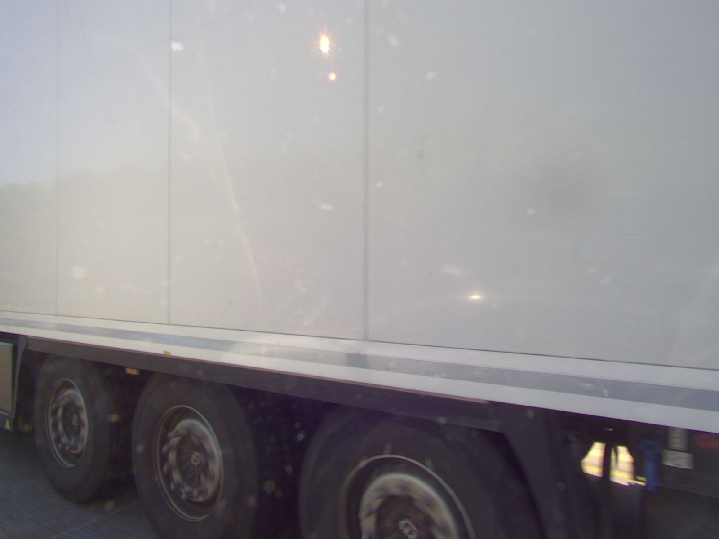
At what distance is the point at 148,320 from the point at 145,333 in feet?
0.30

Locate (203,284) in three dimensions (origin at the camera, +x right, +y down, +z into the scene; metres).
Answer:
(-0.76, 0.07, 2.17)

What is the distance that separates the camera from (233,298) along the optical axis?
2045 mm

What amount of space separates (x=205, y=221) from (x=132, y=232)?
61 cm

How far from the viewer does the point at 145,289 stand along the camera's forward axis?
2403mm

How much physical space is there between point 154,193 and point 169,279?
46cm

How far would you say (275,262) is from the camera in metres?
1.89

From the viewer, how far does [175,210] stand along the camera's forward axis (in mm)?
2295

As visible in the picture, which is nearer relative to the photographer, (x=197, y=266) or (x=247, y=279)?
(x=247, y=279)

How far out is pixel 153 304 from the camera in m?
2.34

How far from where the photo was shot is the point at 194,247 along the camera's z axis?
221cm

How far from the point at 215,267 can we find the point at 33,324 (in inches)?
75.9

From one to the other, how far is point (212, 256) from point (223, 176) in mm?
370

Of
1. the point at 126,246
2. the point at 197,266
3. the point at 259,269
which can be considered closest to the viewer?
the point at 259,269

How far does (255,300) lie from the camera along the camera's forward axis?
1.97 meters

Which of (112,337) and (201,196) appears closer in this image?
(201,196)

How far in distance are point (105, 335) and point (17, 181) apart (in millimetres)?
1647

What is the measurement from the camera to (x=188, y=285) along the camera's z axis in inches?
86.8

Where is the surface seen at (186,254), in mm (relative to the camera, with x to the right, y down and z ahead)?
(-870, -73, 2232)

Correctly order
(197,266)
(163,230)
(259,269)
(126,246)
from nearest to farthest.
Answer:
(259,269) → (197,266) → (163,230) → (126,246)

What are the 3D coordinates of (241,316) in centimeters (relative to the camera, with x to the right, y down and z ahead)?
(-53, 20, 200)

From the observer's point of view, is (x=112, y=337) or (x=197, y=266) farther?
(x=112, y=337)

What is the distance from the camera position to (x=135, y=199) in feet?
8.07
